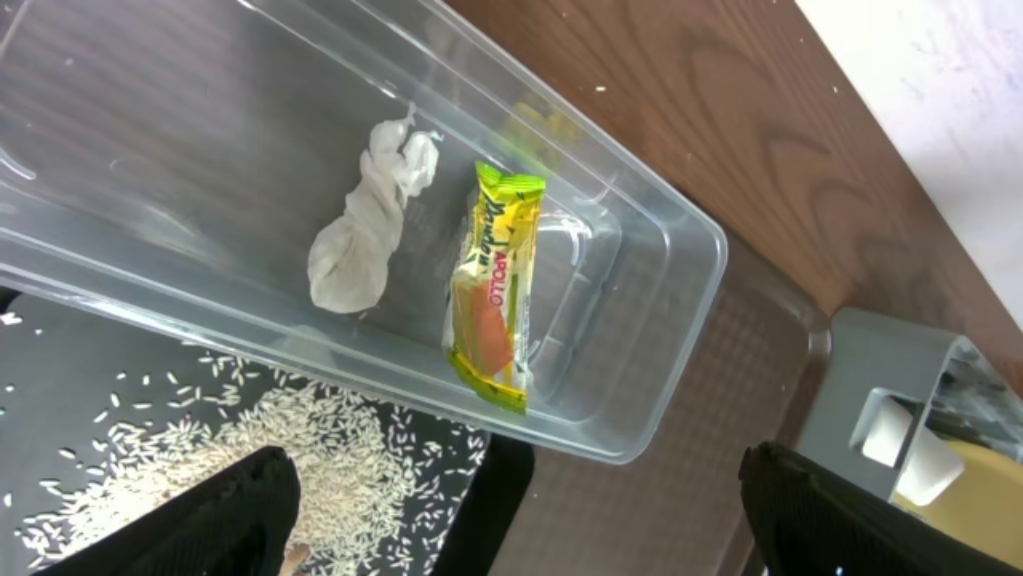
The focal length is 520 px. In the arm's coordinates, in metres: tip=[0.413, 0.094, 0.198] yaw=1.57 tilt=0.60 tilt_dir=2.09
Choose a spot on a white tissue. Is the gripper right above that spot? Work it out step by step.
White tissue: at (357, 242)
Spot straight below the gripper: (322, 303)
Gap right in the image ≈ 0.017 m
Gap up in the image ≈ 0.029 m
Image right, in the arm's axes = (cos(yaw), sin(yaw)) = (cos(1.57), sin(1.57)) = (0.001, 1.000)
Image up, in the arm's axes = (-sin(yaw), cos(yaw)) = (-1.000, 0.001)
Move = gap right * image right + gap up * image up = 0.017 * (0.001, 1.000) + 0.029 * (-1.000, 0.001) = (-0.029, 0.017) m
Target = tip + move = (0.413, 0.094) + (-0.029, 0.017) = (0.384, 0.111) m
Distance to move = sqrt((-0.029)^2 + 0.017^2) = 0.034 m
Lined up (within 0.02 m)? 0.034 >= 0.02, so no
